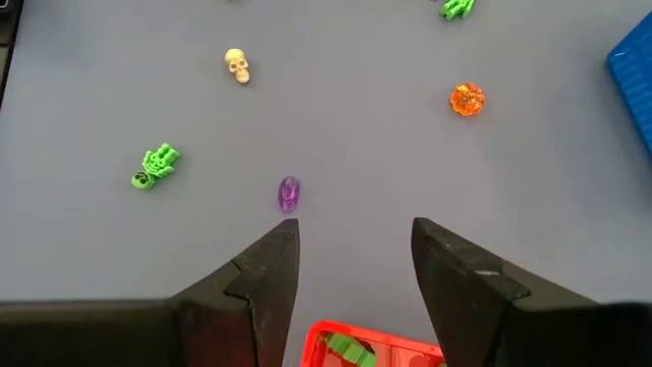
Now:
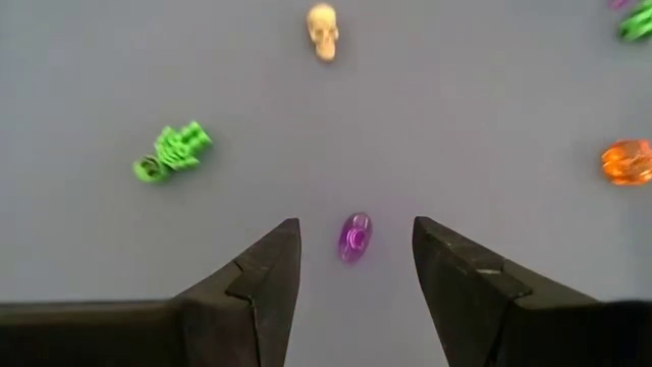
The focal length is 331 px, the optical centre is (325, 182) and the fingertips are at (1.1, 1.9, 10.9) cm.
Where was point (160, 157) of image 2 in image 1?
[147, 170]
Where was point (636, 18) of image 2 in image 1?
[443, 6]
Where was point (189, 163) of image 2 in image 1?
[167, 170]
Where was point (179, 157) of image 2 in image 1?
[159, 167]
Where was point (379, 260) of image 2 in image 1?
[311, 206]
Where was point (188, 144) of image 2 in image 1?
[163, 157]
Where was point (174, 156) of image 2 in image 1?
[156, 167]
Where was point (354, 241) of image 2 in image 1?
[287, 195]
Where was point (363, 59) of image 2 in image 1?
[269, 76]
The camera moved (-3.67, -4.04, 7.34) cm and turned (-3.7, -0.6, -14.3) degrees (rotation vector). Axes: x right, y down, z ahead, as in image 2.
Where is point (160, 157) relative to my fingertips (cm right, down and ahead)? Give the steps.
Same point in image 1: (147, 170)
Lens distortion: small
Without the rotation = (147, 170) rotated by (3.7, 0.6, 14.3) degrees = (161, 105)
Disparity in y = 105 - 157 = -52 px
Pixels from centre = 105 - 182 = -77 px
Depth = (focal length × move down - pixels from centre × move ahead) / disparity = (331 × (-4.04) - (-77) × 7.34) / (-52) = (-1337.24 - (-565.18)) / (-52) = -772.06 / (-52) = 14.8 cm
Right of the camera = (x - centre x) × depth / focal length = (160 - 325) × 14.8 / 331 = -7.4 cm
Down from the camera = (y - centre y) × depth / focal length = (157 - 182) × 14.8 / 331 = -1.1 cm
From the fingertips = (right, down, depth) - fingertips = (-7.4, -1.1, 14.8) - (1.1, 1.9, 10.9) = (-8.5, -3.0, 3.9) cm
Between the fingers? no
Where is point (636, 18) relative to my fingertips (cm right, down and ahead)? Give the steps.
Same point in image 1: (443, 6)
Lens distortion: small
Without the rotation = (443, 6) rotated by (3.7, 0.6, 14.3) degrees = (495, 14)
Disparity in x = 495 - 636 = -141 px
Pixels from centre = 495 - 325 = 170 px
Depth = (focal length × move right - pixels from centre × move ahead) / disparity = (331 × (-3.67) - 170 × 7.34) / (-141) = (-1214.77 - 1247.8) / (-141) = -2462.57 / (-141) = 17.5 cm
Right of the camera ≈ 16.6 cm
Down from the camera ≈ -8.8 cm
From the fingertips = (right, down, depth) - fingertips = (16.6, -8.8, 17.5) - (1.1, 1.9, 10.9) = (15.5, -10.7, 6.6) cm
Between the fingers? no
